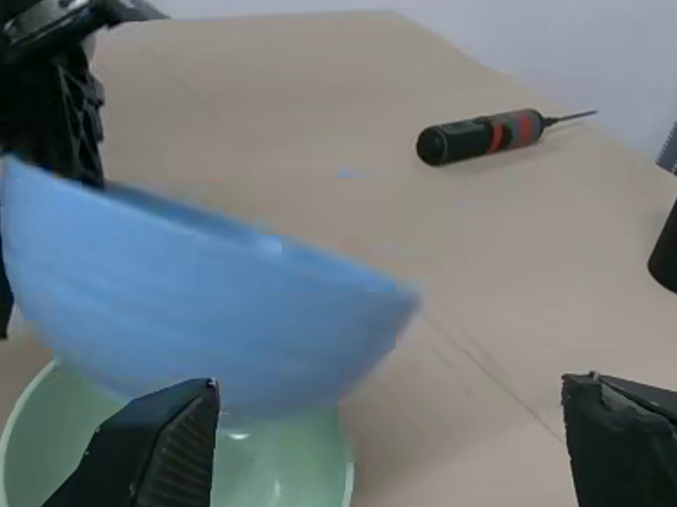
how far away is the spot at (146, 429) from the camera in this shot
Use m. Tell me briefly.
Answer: The estimated depth of the spot at (146, 429) from the camera is 0.077 metres.
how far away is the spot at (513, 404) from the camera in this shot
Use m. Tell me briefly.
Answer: The estimated depth of the spot at (513, 404) from the camera is 0.408 metres.
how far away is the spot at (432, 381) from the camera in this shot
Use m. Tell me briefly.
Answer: The estimated depth of the spot at (432, 381) from the camera is 0.413 metres.
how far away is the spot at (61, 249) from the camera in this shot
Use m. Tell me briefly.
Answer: The estimated depth of the spot at (61, 249) from the camera is 0.168 metres.
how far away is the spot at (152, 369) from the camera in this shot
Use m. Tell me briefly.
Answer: The estimated depth of the spot at (152, 369) from the camera is 0.175 metres.
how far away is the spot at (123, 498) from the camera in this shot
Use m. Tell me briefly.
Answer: The estimated depth of the spot at (123, 498) from the camera is 0.065 metres.
